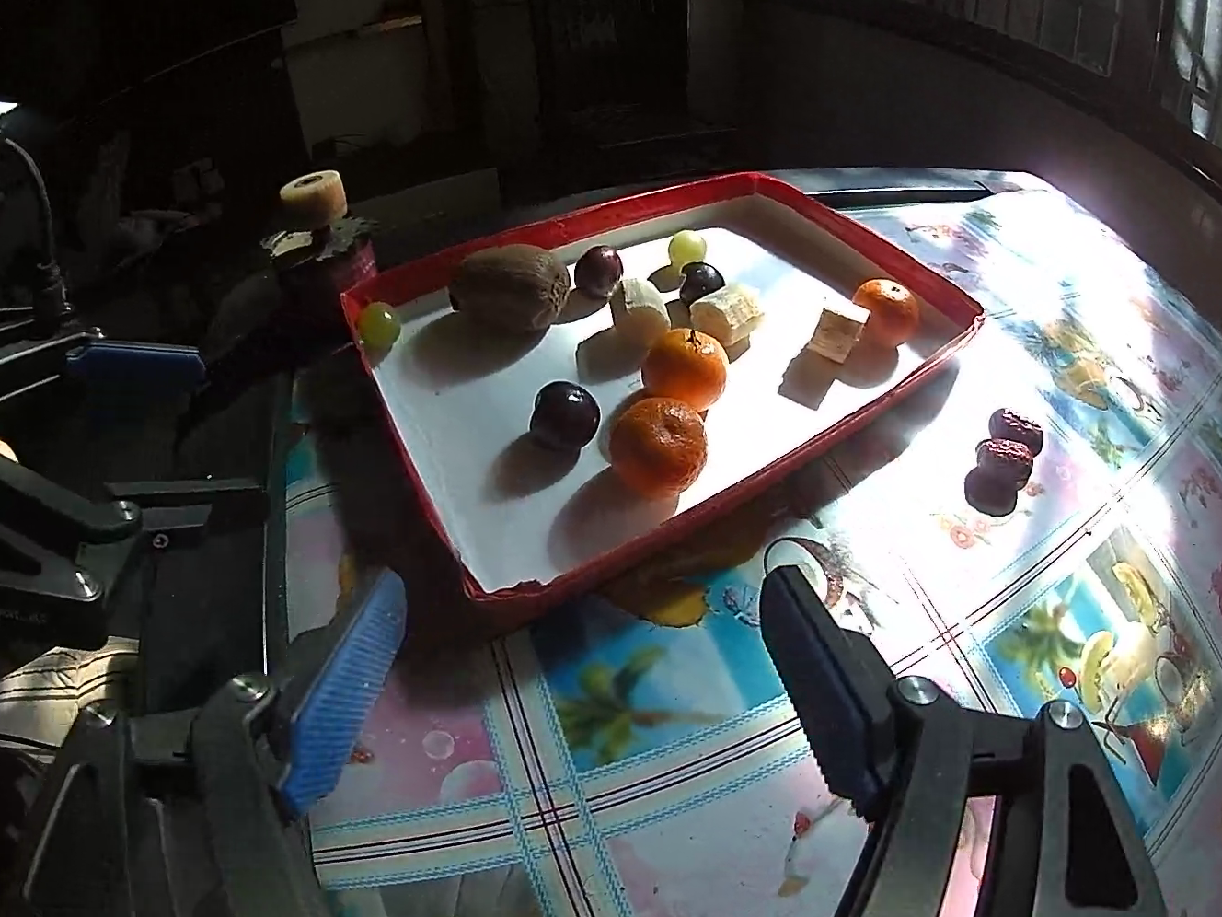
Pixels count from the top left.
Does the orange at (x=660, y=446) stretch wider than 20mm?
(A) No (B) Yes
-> B
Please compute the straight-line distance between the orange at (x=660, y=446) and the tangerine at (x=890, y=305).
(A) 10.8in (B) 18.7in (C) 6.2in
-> C
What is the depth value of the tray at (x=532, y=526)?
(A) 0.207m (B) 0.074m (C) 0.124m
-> A
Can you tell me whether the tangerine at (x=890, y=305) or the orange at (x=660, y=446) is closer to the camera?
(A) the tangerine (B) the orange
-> B
